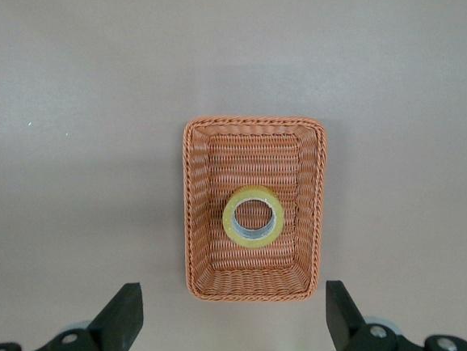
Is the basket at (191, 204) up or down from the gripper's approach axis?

Down.

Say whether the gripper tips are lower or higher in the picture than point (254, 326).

Higher.

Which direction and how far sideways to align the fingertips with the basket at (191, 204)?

Left by 9.9 centimetres.

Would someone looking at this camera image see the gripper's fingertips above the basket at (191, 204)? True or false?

False.

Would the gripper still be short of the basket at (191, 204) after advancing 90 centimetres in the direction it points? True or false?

False.

